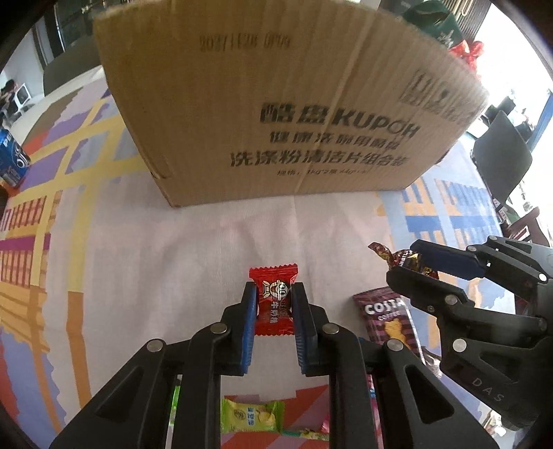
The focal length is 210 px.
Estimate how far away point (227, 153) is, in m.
0.109
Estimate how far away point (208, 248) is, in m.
0.150
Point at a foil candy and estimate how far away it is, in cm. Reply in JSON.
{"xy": [384, 254], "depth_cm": 12.0}
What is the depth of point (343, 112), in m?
0.090
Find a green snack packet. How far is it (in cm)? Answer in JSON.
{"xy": [249, 414], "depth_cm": 9.9}
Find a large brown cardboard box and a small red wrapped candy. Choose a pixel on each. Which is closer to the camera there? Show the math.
Large brown cardboard box: pixel (277, 104), depth ≈ 8.2 cm
Small red wrapped candy: pixel (275, 306), depth ≈ 11.2 cm
Compare the depths: 8.2 < 11.2
Closer: large brown cardboard box
